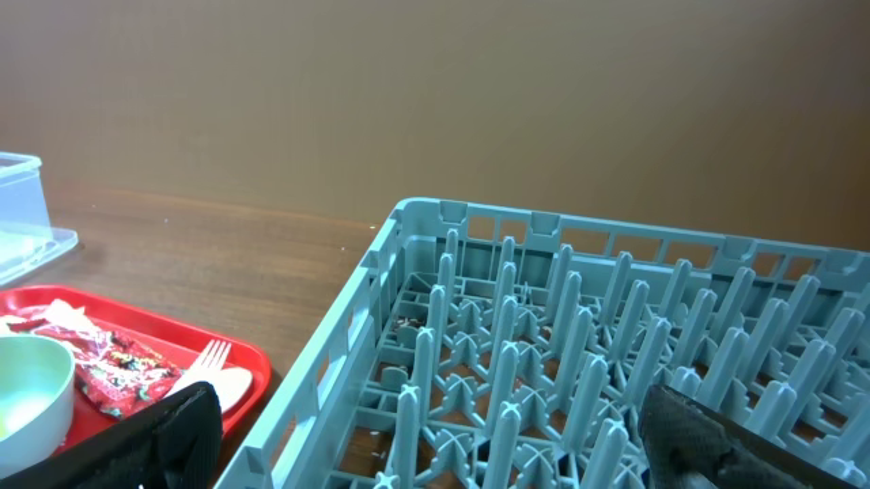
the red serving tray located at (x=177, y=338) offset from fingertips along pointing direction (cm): 23
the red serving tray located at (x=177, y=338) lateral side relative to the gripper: left
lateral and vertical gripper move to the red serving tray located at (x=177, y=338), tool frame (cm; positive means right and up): [-22, -16]
